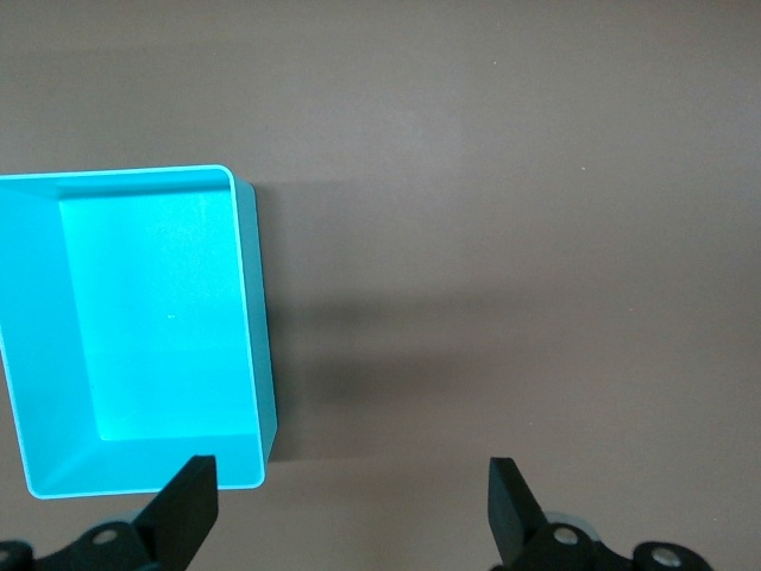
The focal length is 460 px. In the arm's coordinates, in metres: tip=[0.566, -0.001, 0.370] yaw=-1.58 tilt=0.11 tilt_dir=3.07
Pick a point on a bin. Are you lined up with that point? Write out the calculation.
Bin: pixel (256, 309)
Going straight down, the gripper lands at: (377, 281)
Gap right in the picture ≈ -0.126 m
Gap up in the picture ≈ -0.018 m
Picture right, in the arm's axes = (cos(yaw), sin(yaw)) = (cos(-1.58), sin(-1.58)) = (-0.009, -1.000)
Picture up, in the arm's axes = (-sin(yaw), cos(yaw)) = (1.000, -0.009)
Move = gap right · picture right + gap up · picture up = -0.126 · (-0.009, -1.000) + (-0.018) · (1.000, -0.009) = (-0.017, 0.126) m
Target = tip + move = (0.566, -0.001) + (-0.017, 0.126) = (0.549, 0.125) m
Distance to move = √((-0.017)² + 0.126²) = 0.127 m
Lined up (within 0.02 m)? 0.127 ≥ 0.02, so no
